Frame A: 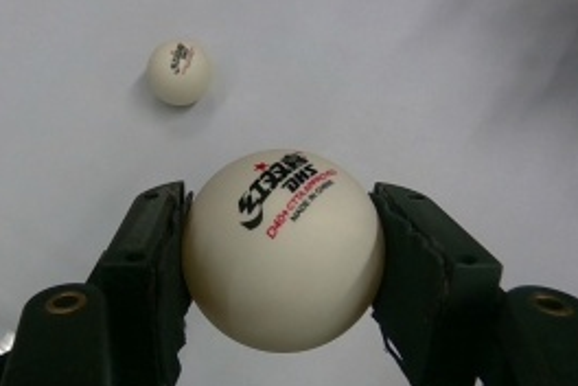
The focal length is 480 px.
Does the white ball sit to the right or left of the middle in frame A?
Left
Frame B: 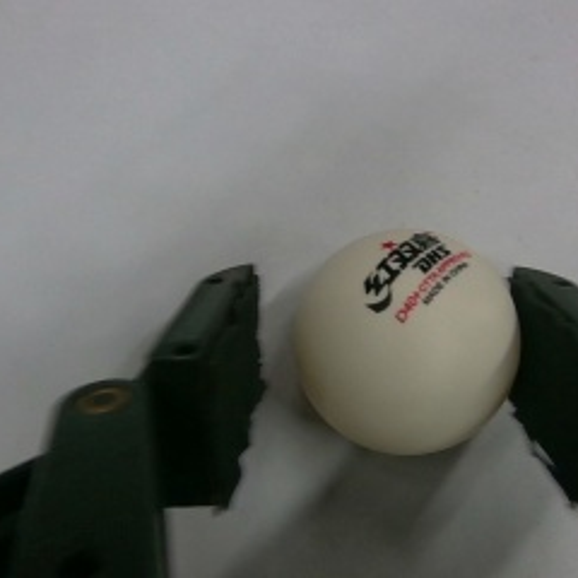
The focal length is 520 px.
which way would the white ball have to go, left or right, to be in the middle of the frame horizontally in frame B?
Left
